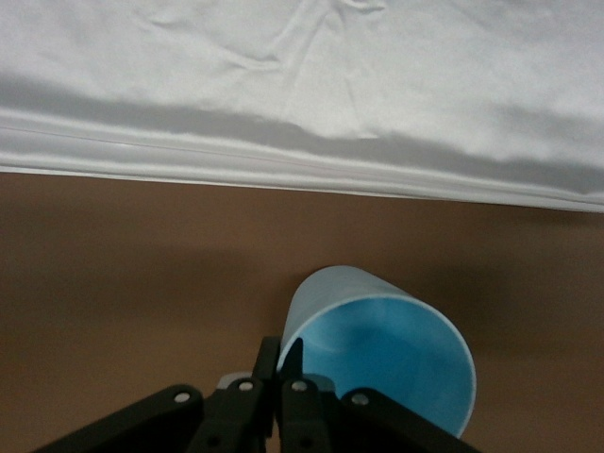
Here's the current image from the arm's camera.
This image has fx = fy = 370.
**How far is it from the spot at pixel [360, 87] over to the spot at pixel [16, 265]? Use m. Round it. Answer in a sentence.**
It comes to 0.38 m.

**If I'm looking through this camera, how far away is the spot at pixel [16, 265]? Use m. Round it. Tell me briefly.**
Depth: 0.35 m.

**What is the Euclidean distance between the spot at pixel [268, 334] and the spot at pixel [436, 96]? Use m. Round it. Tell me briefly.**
Looks like 0.31 m.

